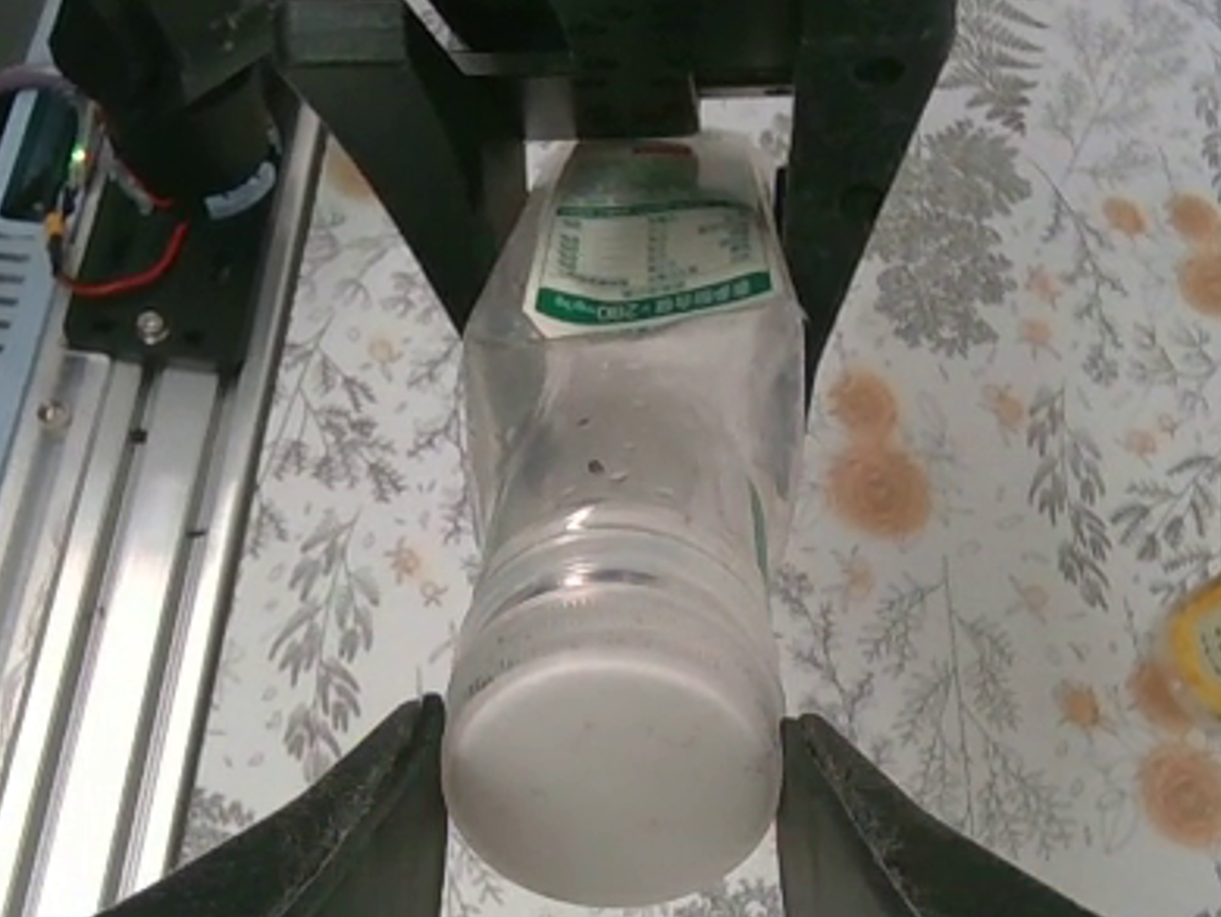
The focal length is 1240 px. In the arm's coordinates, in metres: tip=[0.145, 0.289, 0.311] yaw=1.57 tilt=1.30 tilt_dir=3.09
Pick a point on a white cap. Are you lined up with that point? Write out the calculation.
White cap: pixel (612, 749)
Spot straight below the gripper: (614, 738)
Error right in the image ≈ -0.002 m
Error up in the image ≈ -0.005 m
Image right, in the arm's axes = (cos(yaw), sin(yaw)) = (cos(1.57), sin(1.57)) = (0.001, 1.000)
Image up, in the arm's axes = (-sin(yaw), cos(yaw)) = (-1.000, 0.001)
Move = error right × image right + error up × image up = -0.002 × (0.001, 1.000) + (-0.005) × (-1.000, 0.001) = (0.005, -0.002) m
Goal = tip + move = (0.145, 0.289) + (0.005, -0.002) = (0.150, 0.287) m
Length of the move = √(0.005² + (-0.002)²) = 0.005 m
Lined up (within 0.02 m)? 0.005 < 0.02, so yes
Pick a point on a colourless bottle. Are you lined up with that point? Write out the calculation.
Colourless bottle: pixel (627, 461)
Spot straight below the gripper: (614, 738)
Error right in the image ≈ 0.002 m
Error up in the image ≈ 0.039 m
Image right, in the arm's axes = (cos(yaw), sin(yaw)) = (cos(1.57), sin(1.57)) = (0.001, 1.000)
Image up, in the arm's axes = (-sin(yaw), cos(yaw)) = (-1.000, 0.001)
Move = error right × image right + error up × image up = 0.002 × (0.001, 1.000) + 0.039 × (-1.000, 0.001) = (-0.039, 0.002) m
Goal = tip + move = (0.145, 0.289) + (-0.039, 0.002) = (0.106, 0.291) m
Length of the move = √((-0.039)² + 0.002²) = 0.039 m
Lined up (within 0.02 m)? 0.039 ≥ 0.02, so no
